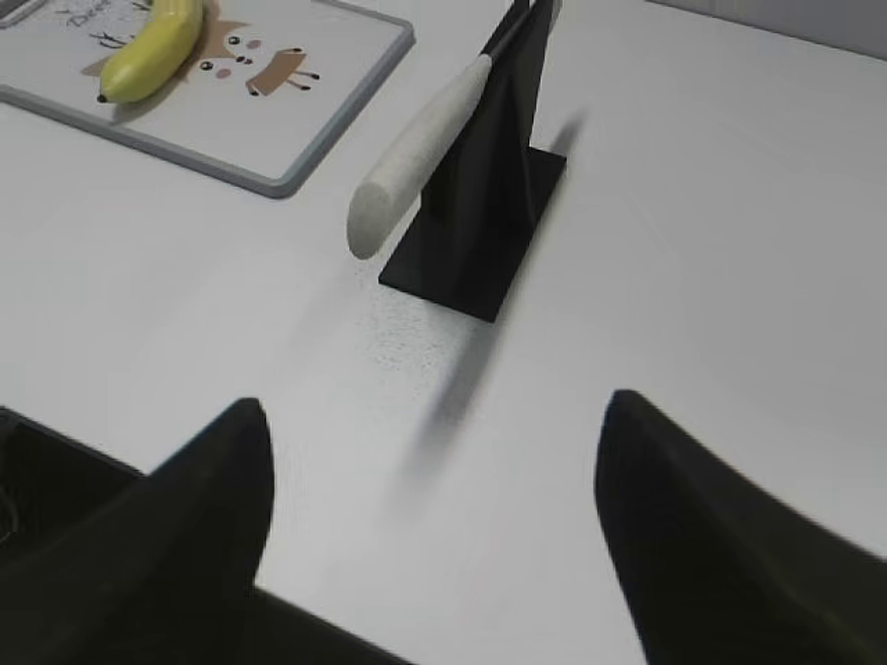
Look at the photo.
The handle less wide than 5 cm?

Yes.

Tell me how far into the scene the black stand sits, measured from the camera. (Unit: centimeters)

Approximately 41.2 cm.

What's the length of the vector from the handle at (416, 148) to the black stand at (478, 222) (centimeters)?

Approximately 13.1 cm.

